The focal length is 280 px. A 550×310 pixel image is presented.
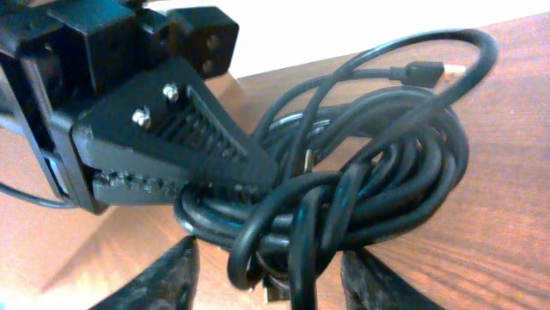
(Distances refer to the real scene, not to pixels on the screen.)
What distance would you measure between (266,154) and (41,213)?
775 millimetres

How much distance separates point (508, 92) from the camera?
1.074 feet

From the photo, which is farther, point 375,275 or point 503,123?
point 503,123

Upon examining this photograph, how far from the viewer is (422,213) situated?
95 millimetres

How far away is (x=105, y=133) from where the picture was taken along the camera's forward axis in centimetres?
10.2

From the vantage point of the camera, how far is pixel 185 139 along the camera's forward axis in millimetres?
121

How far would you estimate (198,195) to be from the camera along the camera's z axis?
115 millimetres

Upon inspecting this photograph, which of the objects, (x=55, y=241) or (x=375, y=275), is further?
(x=55, y=241)

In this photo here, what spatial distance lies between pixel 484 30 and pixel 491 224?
0.340 meters

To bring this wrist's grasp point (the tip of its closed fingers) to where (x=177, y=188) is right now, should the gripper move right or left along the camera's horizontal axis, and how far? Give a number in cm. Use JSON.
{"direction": "left", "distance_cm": 4.1}

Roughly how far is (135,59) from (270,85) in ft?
2.169

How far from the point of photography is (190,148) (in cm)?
12.1

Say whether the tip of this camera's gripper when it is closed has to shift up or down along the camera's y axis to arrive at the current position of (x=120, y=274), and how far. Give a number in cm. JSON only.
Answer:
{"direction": "down", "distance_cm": 19.3}

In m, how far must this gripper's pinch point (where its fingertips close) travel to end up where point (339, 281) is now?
0.224

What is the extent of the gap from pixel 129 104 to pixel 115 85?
0.011m

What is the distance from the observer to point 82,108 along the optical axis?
0.103m

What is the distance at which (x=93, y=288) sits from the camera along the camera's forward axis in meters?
0.545

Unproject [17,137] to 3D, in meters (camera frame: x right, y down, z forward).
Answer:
(-0.571, -0.037, 0.618)

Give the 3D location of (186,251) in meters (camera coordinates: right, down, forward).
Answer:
(-0.026, 0.029, 0.082)

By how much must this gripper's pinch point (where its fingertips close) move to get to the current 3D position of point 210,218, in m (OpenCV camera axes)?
(-0.022, -0.011, 0.007)

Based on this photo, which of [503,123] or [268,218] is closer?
[268,218]

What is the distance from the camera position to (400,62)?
1.617ft

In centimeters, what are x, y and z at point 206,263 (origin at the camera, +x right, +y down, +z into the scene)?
(-9.8, 16.3, 41.2)

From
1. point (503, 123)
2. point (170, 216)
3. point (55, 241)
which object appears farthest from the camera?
point (55, 241)

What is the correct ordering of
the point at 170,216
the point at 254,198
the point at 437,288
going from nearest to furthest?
the point at 254,198 < the point at 437,288 < the point at 170,216

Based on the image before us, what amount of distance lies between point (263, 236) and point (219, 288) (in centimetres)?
32.7

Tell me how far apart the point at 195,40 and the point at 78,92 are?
8.1cm
